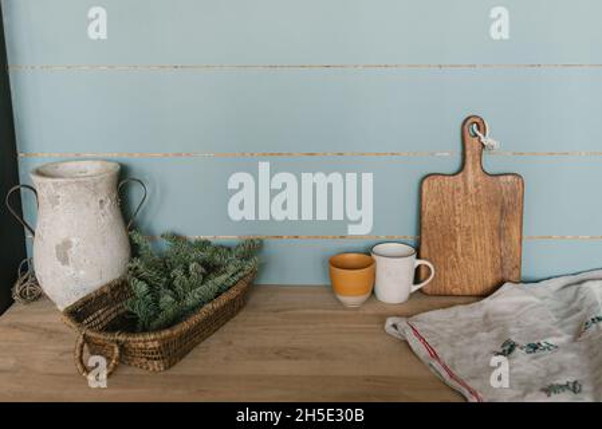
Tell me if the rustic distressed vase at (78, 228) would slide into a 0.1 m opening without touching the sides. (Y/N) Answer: N.
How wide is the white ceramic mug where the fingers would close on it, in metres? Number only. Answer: 0.10
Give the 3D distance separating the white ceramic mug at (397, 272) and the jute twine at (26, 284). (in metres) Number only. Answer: 0.65
